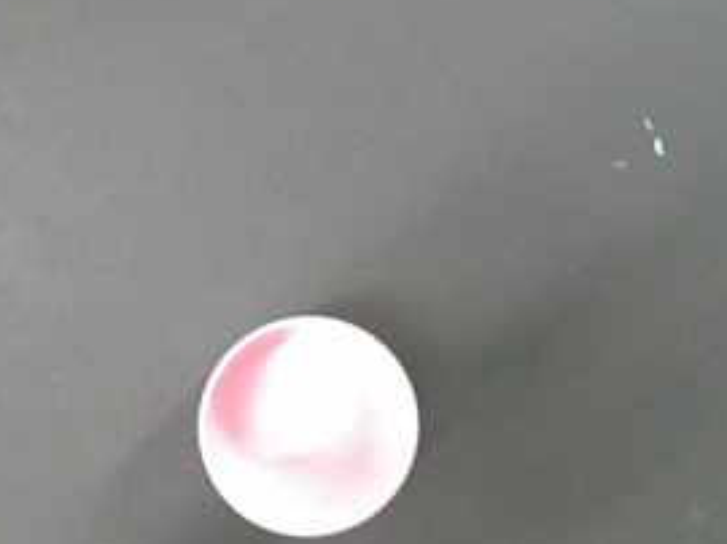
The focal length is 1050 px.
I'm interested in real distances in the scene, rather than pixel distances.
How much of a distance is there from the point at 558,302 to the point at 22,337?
225 millimetres

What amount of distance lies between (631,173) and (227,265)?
17.8 cm

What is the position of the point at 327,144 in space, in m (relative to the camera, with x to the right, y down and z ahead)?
(-0.015, -0.051, 0.434)

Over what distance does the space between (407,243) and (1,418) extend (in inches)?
7.12

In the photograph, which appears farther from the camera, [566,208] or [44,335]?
[566,208]

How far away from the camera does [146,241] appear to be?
0.420 m

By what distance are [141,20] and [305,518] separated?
0.204 metres

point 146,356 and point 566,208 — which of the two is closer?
point 146,356

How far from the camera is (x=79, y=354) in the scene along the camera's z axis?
1.361 ft

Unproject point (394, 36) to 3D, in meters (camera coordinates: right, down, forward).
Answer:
(0.012, -0.094, 0.439)

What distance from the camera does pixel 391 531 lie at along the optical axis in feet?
1.455

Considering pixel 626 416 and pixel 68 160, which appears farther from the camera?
pixel 626 416

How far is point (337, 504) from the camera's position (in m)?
0.367

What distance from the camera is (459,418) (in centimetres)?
44.8

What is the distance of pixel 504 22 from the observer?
44.8cm

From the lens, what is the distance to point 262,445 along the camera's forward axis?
398mm

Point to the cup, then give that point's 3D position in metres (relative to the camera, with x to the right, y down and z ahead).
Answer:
[308, 429], at (-0.022, 0.063, 0.409)

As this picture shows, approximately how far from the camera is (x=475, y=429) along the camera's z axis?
0.450 metres
